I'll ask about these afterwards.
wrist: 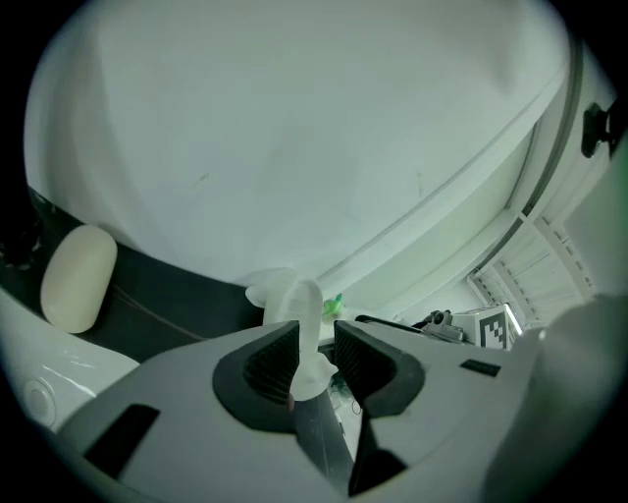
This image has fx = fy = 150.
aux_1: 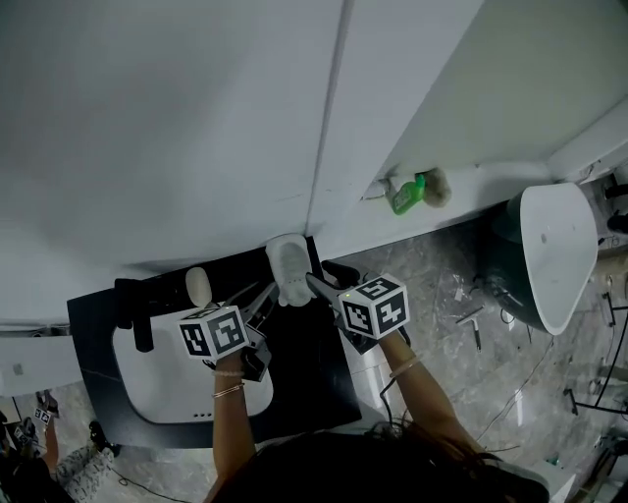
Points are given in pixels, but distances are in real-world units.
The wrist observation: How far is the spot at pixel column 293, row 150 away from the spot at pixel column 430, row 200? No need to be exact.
20 cm.
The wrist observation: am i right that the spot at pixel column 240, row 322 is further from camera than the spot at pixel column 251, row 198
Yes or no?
Yes.
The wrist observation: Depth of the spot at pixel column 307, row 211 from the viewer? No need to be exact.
14 cm.
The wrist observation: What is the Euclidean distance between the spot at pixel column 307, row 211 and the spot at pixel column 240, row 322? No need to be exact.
15 cm.
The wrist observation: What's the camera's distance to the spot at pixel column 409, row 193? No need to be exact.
16 cm.
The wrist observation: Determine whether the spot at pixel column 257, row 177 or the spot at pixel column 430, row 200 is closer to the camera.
The spot at pixel column 257, row 177.
